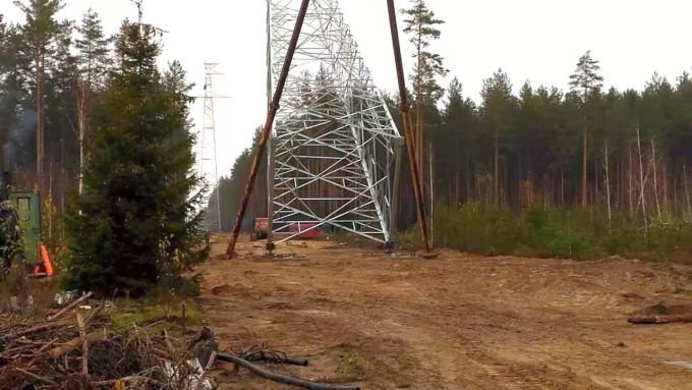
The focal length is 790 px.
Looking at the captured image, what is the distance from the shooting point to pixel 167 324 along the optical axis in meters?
10.1

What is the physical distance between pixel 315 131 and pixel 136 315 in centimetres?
2975

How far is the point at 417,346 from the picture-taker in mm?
9648

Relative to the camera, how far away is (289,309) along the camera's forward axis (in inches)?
524

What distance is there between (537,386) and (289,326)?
468cm

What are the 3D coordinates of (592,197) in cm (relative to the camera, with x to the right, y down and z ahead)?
(1735, 14, 5525)

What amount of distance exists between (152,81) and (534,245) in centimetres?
1455

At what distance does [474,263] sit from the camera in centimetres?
2173

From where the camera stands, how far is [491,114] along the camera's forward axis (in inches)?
2303

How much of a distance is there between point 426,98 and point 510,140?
15.1 metres

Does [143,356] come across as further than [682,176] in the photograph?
No

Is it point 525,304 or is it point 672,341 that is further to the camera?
point 525,304

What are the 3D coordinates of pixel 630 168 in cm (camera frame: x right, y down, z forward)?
(1613, -150, 4456)

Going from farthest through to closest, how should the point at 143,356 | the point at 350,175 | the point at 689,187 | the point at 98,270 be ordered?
the point at 689,187 > the point at 350,175 > the point at 98,270 > the point at 143,356

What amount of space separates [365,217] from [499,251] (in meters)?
7.65

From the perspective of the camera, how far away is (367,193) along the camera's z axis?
34.2m

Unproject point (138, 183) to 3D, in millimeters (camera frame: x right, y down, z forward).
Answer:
(-3302, -178, 12531)

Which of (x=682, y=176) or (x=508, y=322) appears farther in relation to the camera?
(x=682, y=176)

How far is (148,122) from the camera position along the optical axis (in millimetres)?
12727

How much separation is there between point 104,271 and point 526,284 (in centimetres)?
880

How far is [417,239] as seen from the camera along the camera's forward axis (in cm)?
3056

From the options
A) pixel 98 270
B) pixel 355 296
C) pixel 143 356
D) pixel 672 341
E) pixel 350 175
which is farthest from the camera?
pixel 350 175

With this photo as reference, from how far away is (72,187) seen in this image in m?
13.4
